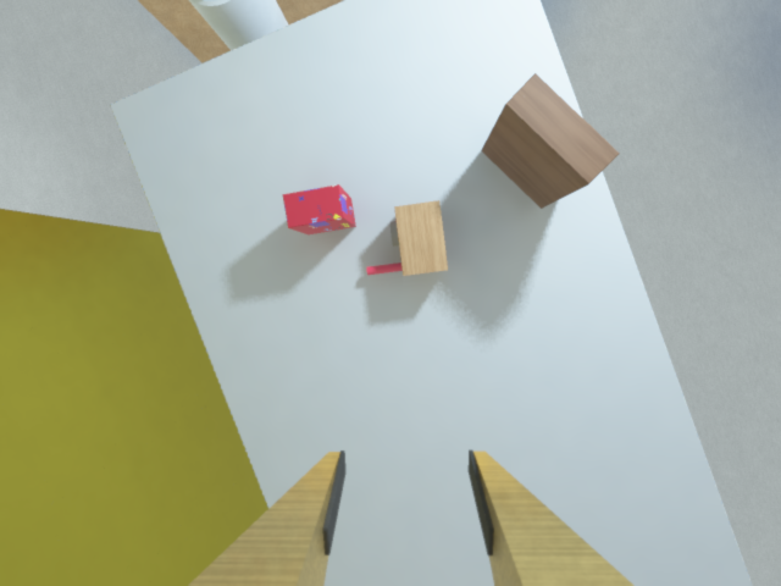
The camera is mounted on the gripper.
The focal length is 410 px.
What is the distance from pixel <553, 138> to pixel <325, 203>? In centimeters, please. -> Around 21.2 cm.
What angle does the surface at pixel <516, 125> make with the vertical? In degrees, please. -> Around 1°.
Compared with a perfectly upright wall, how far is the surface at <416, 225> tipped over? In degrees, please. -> Around 90°.
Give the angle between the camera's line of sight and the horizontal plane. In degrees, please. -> Around 85°.
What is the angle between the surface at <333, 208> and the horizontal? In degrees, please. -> Around 0°.
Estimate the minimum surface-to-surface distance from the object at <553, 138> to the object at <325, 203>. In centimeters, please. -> Around 15.7 cm.
